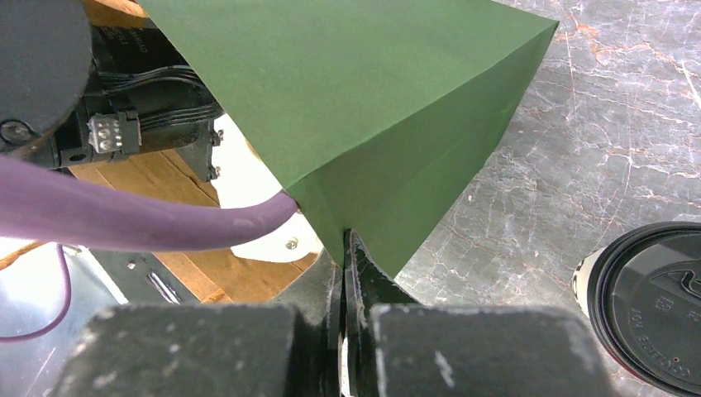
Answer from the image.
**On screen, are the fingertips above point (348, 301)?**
Yes

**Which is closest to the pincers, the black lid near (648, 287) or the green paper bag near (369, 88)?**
The green paper bag

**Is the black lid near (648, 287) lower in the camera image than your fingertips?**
Yes

